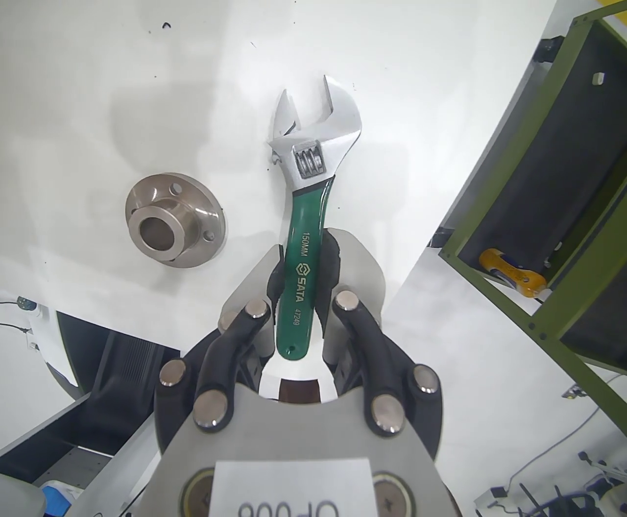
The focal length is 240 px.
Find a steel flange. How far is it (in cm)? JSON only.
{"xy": [175, 225], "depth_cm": 11.9}
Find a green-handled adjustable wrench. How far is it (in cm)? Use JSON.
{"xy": [314, 156], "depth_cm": 11.0}
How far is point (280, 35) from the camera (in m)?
0.101
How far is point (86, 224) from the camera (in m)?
0.146
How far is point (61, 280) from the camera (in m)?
0.167
